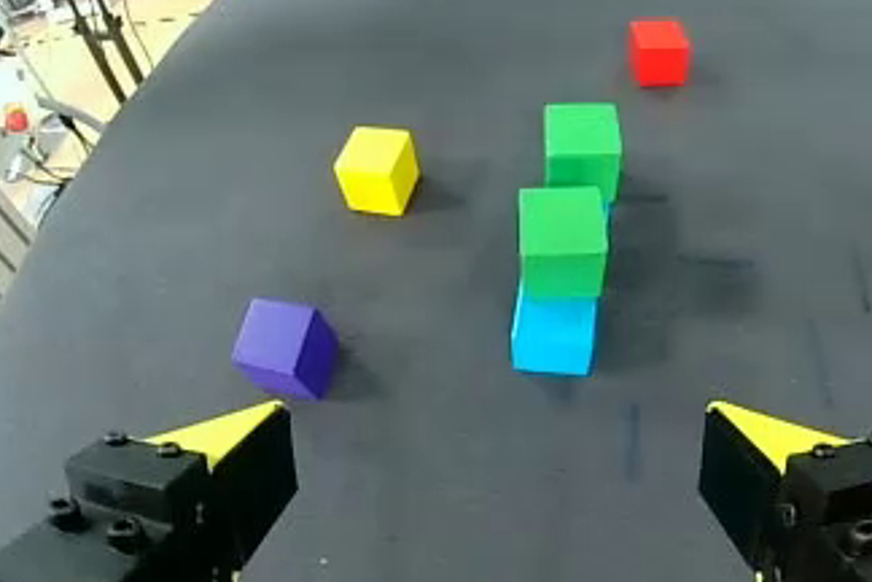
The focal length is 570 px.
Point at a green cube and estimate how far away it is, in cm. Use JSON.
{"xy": [563, 224], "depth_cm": 19.6}
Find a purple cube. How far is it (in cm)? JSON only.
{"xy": [289, 346], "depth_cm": 20.2}
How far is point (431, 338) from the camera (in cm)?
23.6
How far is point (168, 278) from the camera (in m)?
0.261
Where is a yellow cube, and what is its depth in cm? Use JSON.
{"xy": [378, 163], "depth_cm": 26.3}
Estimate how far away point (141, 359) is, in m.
0.230
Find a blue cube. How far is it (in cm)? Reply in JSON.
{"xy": [550, 327], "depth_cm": 20.8}
